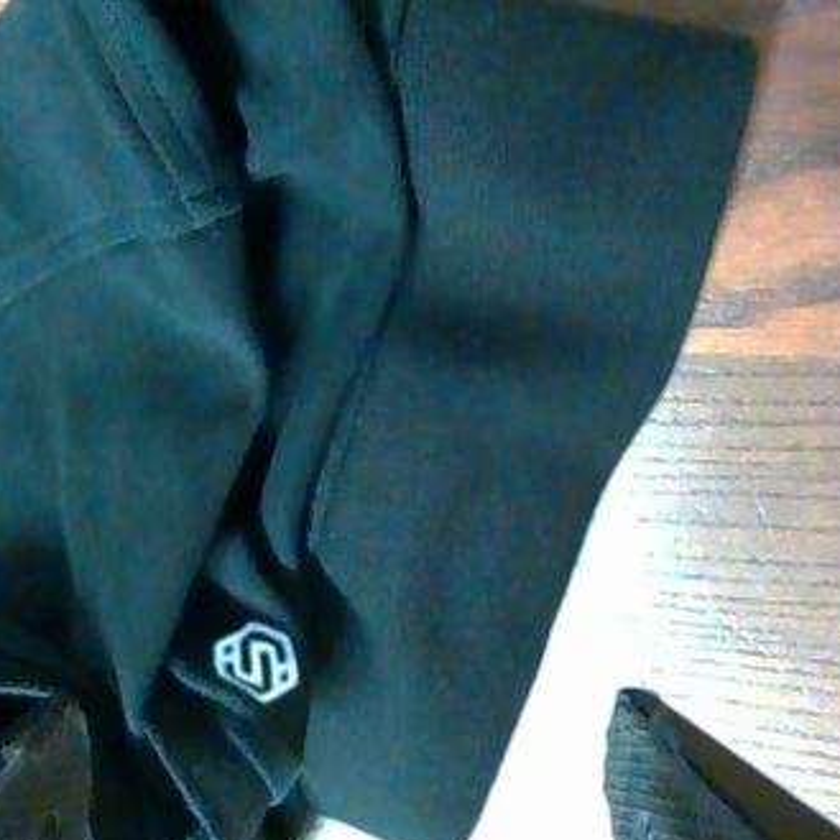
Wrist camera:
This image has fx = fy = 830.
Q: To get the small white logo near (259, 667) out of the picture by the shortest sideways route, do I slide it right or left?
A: left
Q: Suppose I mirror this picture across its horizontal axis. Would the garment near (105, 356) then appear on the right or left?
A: left
